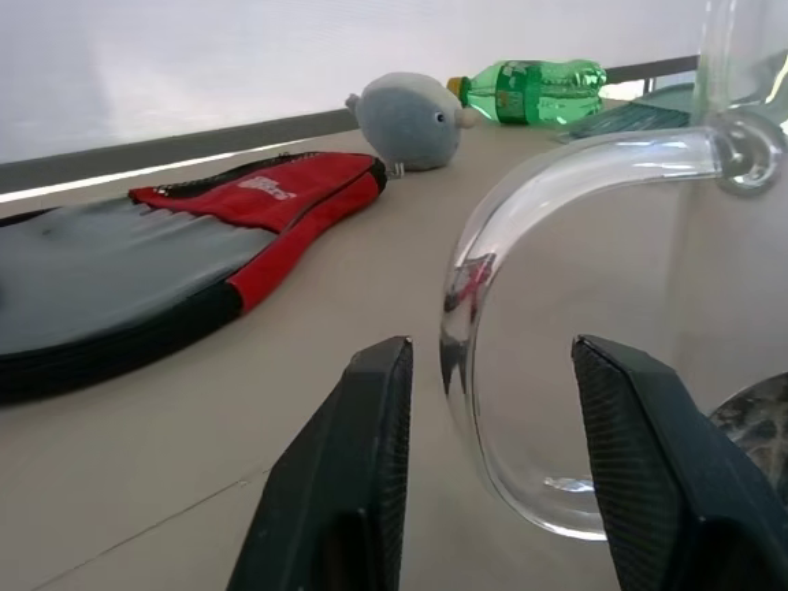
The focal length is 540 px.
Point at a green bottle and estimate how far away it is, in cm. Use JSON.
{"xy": [515, 90], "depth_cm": 54.2}
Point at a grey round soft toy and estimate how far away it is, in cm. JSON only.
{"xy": [412, 118], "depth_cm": 40.0}
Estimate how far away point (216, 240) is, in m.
0.262
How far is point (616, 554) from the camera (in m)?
0.078
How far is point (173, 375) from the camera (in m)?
0.190
